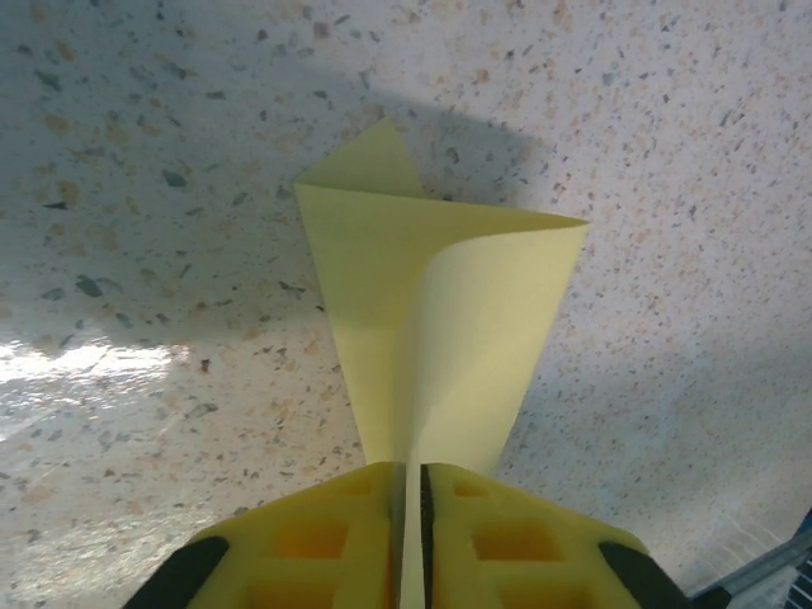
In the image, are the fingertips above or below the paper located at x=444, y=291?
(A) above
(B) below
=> B
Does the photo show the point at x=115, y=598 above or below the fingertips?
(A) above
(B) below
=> B
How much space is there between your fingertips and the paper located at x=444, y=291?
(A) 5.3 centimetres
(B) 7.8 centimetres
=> A
